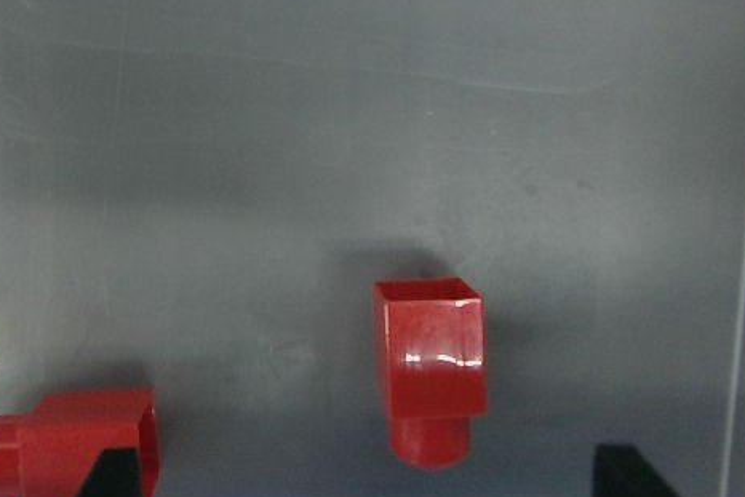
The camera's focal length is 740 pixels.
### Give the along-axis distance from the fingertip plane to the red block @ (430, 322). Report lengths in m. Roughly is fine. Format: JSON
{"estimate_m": 0.07}

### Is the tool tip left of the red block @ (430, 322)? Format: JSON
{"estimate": true}

